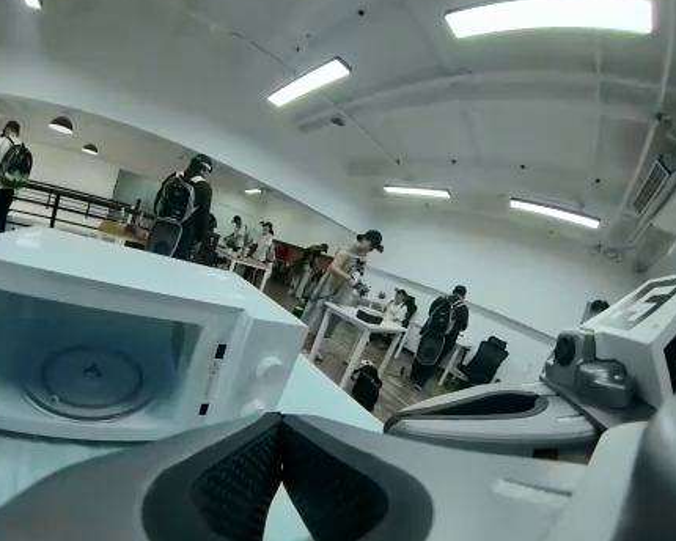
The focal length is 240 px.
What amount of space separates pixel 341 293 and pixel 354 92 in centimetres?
272.2

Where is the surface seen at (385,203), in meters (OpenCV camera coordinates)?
(1.251, -1.717, 6.211)

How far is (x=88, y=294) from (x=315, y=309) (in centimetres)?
238.3

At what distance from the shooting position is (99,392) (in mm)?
209

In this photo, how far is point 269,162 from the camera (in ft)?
12.76

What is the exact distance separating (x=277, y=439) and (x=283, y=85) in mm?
3068

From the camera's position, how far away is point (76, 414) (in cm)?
15.3

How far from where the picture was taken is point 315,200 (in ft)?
16.01

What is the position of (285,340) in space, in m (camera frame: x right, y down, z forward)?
(-0.064, 0.088, 0.283)

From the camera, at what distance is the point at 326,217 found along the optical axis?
5.27 meters

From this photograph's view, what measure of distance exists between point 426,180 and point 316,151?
221.6 cm

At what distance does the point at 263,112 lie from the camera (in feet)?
11.41

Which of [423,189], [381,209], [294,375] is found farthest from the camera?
[381,209]

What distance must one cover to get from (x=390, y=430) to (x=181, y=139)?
3955mm

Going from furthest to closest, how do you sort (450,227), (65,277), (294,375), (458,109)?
(450,227), (458,109), (294,375), (65,277)

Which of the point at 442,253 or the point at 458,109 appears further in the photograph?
the point at 442,253

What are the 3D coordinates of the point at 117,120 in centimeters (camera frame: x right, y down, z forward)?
(-268.2, -211.3, 202.4)

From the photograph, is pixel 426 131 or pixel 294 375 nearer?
pixel 294 375

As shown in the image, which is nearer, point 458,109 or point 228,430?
point 228,430

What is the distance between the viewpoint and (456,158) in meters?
3.65

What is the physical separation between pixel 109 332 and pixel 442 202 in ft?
19.11

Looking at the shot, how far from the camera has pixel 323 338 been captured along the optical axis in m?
2.46

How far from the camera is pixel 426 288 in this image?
533.3 centimetres
